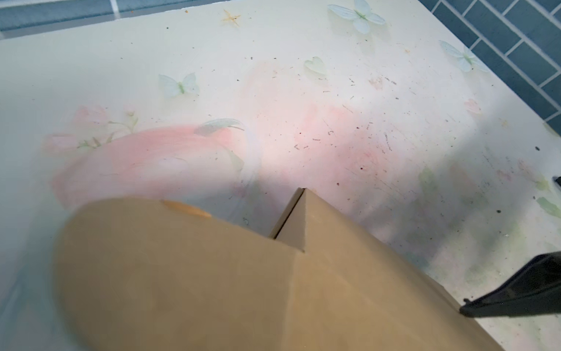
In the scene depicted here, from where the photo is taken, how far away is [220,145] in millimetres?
273

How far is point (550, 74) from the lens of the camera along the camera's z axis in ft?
1.74

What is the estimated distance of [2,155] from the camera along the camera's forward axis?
0.21 meters

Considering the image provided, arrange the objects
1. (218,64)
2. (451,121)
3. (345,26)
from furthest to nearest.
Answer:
(345,26) → (451,121) → (218,64)

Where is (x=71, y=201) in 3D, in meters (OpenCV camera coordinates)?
(-0.177, 0.021, 0.207)

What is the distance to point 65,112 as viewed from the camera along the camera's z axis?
244mm

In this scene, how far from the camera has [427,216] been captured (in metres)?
0.31

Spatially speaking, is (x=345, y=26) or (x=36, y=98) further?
(x=345, y=26)

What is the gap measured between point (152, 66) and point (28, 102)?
119 mm

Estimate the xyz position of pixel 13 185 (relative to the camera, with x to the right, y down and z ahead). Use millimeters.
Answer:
(-220, 8, 202)

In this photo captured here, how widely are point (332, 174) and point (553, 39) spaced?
0.57m

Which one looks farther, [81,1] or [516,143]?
[516,143]

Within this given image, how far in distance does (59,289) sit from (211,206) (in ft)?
0.41

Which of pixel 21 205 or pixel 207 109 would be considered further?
pixel 207 109

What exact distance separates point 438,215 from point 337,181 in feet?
0.46

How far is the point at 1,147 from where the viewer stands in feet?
0.70

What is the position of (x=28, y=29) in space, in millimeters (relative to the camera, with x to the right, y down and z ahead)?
(-283, -152, 291)

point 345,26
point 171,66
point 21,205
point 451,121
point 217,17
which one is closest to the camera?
point 21,205

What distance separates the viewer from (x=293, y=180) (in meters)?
0.28

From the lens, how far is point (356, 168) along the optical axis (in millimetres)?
310

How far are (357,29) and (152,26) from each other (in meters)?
0.34

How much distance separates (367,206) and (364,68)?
0.763 ft

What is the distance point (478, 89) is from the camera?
48.8 centimetres
